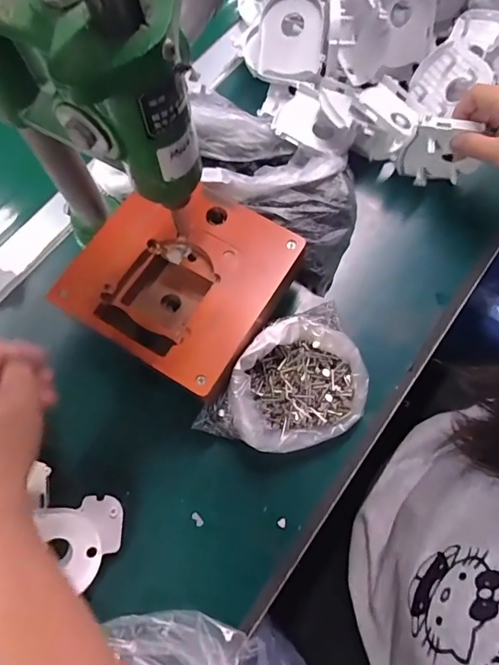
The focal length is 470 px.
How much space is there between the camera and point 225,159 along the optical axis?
0.472 meters

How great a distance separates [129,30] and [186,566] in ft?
1.155

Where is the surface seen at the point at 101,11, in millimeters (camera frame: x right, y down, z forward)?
(-58, -126, 183)

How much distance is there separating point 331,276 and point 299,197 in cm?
7.7

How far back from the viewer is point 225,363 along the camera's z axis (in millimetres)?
355

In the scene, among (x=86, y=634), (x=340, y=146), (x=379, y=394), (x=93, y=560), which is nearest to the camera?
(x=86, y=634)

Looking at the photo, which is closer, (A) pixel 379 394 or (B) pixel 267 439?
(B) pixel 267 439

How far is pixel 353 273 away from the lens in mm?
454

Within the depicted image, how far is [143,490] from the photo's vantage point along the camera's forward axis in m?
0.393

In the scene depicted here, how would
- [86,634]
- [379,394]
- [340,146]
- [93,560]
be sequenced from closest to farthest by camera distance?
[86,634], [93,560], [379,394], [340,146]

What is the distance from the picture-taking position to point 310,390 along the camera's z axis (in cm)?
38.5

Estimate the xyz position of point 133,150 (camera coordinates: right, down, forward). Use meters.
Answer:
(-0.059, -0.093, 0.239)

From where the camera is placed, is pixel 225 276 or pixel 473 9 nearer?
pixel 225 276

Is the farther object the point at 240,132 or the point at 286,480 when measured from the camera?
the point at 240,132

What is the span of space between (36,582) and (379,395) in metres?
0.282

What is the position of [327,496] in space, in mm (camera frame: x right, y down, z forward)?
(63, 132, 380)

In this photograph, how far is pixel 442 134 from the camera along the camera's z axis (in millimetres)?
410

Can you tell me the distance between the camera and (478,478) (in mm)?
326

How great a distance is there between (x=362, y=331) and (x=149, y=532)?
0.805 feet

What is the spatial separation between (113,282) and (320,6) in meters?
0.345

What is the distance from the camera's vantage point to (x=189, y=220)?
0.387 metres

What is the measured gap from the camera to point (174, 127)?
232 millimetres

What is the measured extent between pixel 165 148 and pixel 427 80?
0.355m
